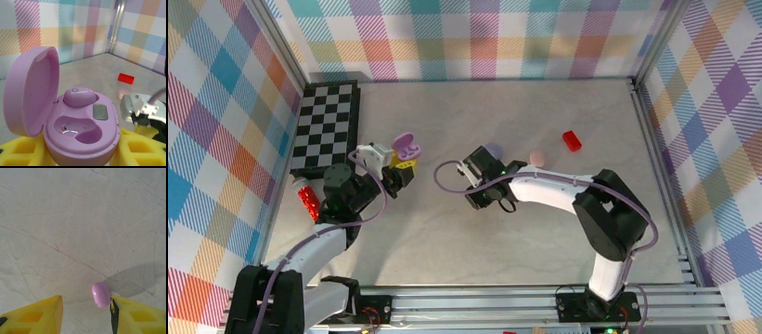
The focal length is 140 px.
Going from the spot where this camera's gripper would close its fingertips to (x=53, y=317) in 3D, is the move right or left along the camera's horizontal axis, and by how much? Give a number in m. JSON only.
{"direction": "left", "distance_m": 0.018}

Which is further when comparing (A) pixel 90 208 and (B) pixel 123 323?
(A) pixel 90 208

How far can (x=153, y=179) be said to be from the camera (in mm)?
126

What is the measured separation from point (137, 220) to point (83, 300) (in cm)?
8.9

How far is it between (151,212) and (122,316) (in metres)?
0.10

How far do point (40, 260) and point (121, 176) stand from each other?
0.11m

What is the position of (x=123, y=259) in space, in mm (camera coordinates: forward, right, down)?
(125, 38, 8)

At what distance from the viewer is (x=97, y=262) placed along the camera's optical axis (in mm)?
125

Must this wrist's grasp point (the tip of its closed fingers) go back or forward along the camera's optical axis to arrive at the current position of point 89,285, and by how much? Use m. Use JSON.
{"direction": "forward", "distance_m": 0.032}

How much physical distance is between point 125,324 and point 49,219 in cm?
10.2

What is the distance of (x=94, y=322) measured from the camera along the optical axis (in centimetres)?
12.5

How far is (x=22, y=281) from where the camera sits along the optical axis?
0.12 m

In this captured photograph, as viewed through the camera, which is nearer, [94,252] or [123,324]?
[123,324]

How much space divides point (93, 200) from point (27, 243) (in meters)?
0.07

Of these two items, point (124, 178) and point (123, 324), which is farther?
point (124, 178)

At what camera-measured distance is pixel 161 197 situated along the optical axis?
12.6cm

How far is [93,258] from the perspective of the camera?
0.12 meters

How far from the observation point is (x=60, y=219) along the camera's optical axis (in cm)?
12.5

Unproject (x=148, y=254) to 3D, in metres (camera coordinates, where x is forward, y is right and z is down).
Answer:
(0.126, 0.061, 0.003)

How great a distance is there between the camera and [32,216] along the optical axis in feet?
0.41

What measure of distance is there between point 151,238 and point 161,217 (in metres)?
0.02

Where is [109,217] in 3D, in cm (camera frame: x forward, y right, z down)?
(12.5, 2.5, -3.0)

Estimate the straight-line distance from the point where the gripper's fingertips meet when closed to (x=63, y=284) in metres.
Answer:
0.04

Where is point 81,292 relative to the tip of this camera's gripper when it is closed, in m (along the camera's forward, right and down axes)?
(0.032, -0.004, 0.003)

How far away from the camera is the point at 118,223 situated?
12.5 cm
